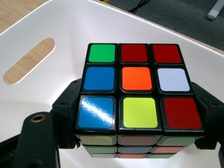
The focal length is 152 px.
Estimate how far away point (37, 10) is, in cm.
17.8
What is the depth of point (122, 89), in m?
0.083
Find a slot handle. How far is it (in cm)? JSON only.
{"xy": [29, 60], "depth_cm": 33.2}
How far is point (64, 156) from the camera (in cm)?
23.8
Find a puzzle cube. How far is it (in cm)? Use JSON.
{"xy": [136, 87], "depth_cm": 8.4}
